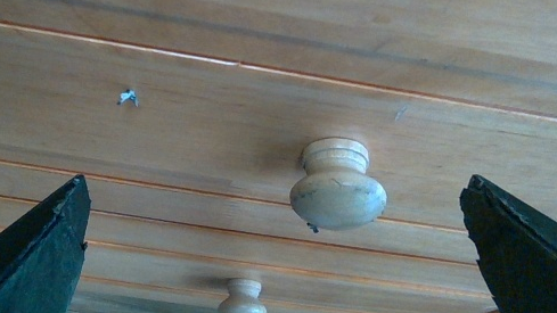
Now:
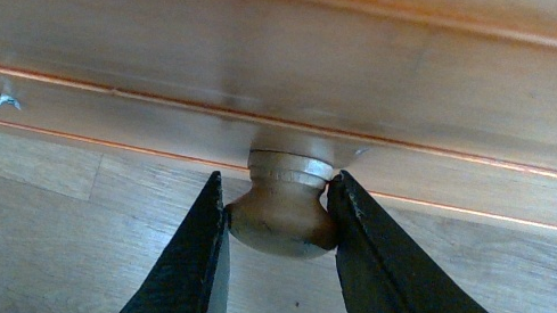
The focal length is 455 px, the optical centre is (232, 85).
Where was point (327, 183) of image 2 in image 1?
on the gripper
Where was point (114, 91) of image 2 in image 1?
moved
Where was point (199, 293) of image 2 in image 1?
on the gripper
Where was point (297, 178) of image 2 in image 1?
moved
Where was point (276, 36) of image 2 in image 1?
moved
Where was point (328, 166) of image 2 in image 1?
moved
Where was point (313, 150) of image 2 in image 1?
moved
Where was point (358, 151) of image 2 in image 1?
moved
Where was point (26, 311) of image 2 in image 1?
out of view
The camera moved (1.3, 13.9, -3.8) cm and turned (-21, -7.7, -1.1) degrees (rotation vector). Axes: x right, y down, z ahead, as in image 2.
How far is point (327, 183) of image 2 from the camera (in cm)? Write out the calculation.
In image 1: it moves with the camera, so can't triangulate
Estimated depth ~ 9.3 cm
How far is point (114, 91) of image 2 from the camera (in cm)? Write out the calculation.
In image 1: it moved, so can't triangulate
Estimated depth ~ 8.0 cm
